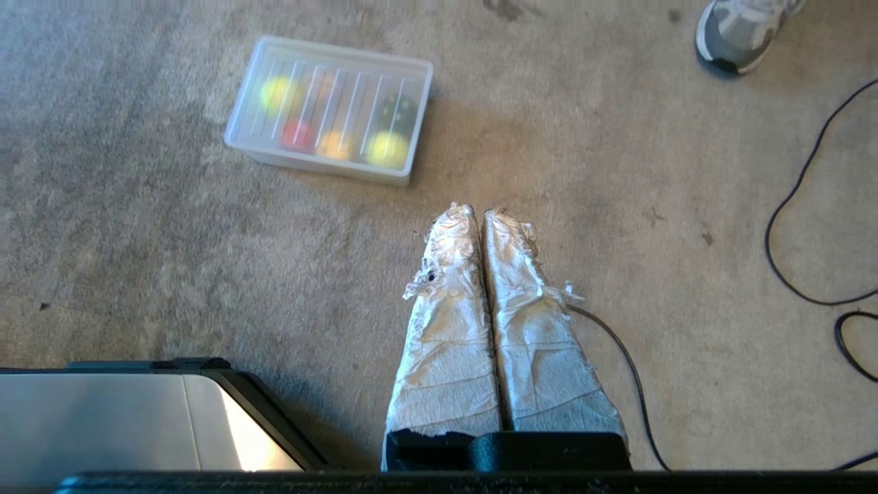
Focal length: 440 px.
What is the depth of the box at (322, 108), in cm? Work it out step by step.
Physical span ≈ 27.9 cm
Edges: (237, 94), (422, 125)
Apparent span = √((422 - 237)² + (125 - 94)²) = 188 px
Depth = focal length × physical span / apparent span = 440 × 27.9 / 188 = 65.3 cm
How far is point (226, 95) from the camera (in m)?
0.73
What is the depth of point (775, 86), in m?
0.72
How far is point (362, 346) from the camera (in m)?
0.64
